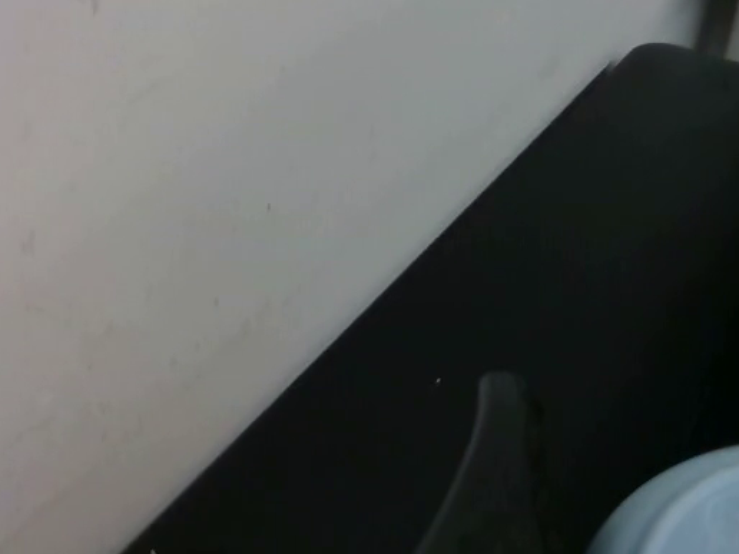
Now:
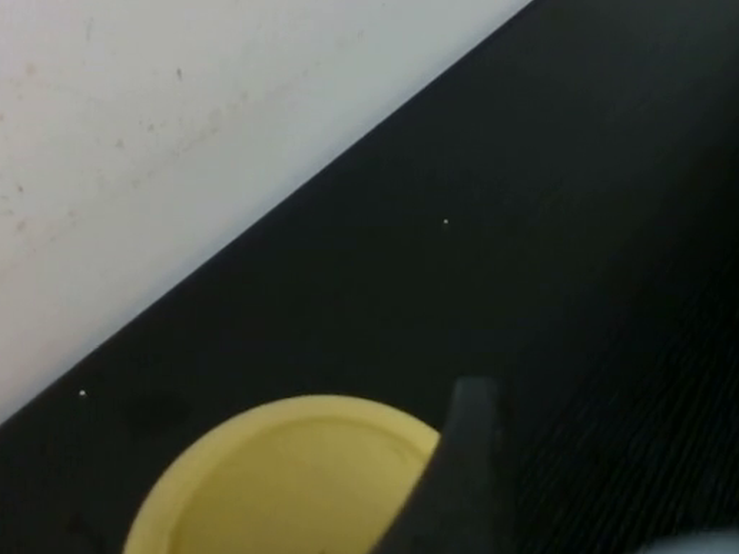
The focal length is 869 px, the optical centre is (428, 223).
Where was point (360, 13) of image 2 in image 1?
[356, 218]
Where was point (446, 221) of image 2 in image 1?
[438, 379]
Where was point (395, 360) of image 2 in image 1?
[399, 508]
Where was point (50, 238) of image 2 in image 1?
[126, 439]
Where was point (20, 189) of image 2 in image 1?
[104, 410]
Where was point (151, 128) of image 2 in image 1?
[197, 344]
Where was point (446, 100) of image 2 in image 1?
[437, 266]
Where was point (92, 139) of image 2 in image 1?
[154, 363]
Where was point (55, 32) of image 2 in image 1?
[127, 297]
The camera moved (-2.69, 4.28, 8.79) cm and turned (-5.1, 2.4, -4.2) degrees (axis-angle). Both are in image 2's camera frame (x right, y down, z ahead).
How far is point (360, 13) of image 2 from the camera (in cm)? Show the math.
In image 1: (356, 218)
Lens distortion: small
With the camera's turn undone = (356, 218) rotated by (5.1, -2.4, 4.2) degrees = (322, 134)
Parallax in y = 134 − 13 = 121 px
Pixels from centre = 134 − 223 = -89 px
Depth = (focal length × move down − pixels from centre × move ahead) ÷ parallax = (869 × 4.28 − (-89) × 8.79) ÷ 121 = (3719.32 − (-782.31)) ÷ 121 = 4501.63 ÷ 121 = 37.2 cm
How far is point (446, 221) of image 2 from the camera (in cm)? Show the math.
In image 1: (438, 379)
Lens distortion: small
With the camera's turn undone = (438, 379) rotated by (5.1, -2.4, 4.2) degrees = (393, 299)
Parallax in y = 299 − 221 = 78 px
Pixels from centre = 299 − 223 = 76 px
Depth = (focal length × move down − pixels from centre × move ahead) ÷ parallax = (869 × 4.28 − 76 × 8.79) ÷ 78 = (3719.32 − 668.04) ÷ 78 = 3051.28 ÷ 78 = 39.1 cm
